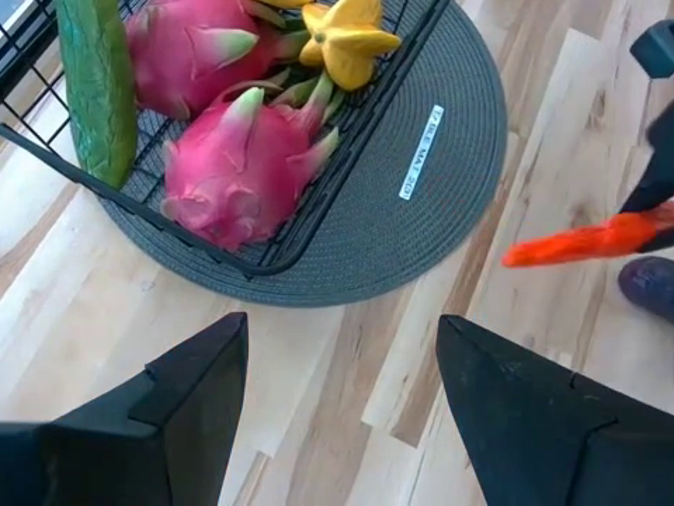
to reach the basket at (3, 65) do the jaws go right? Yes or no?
No
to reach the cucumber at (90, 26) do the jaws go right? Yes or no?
No
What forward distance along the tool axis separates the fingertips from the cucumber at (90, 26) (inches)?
7.9in
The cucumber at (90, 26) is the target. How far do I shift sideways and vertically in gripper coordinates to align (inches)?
Left by 5.6in, up by 3.7in
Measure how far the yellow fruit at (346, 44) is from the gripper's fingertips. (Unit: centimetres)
27.8cm
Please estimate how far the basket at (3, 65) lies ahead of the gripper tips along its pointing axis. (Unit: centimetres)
29.8cm
